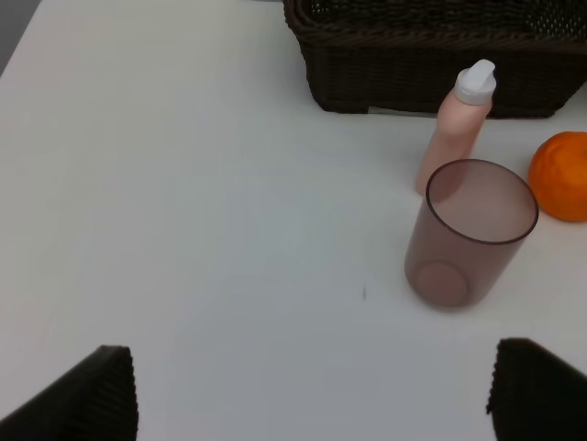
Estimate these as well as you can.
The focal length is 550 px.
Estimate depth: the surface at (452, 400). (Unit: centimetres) 37.3 cm
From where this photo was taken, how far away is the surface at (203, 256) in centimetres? 42.8 cm
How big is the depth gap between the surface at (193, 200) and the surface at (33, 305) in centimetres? 6.2 cm
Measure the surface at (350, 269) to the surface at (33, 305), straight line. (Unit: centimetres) 23.1 cm
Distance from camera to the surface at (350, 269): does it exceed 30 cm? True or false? True
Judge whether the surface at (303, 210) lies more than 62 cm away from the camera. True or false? False
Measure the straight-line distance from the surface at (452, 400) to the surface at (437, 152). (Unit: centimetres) 18.5 cm
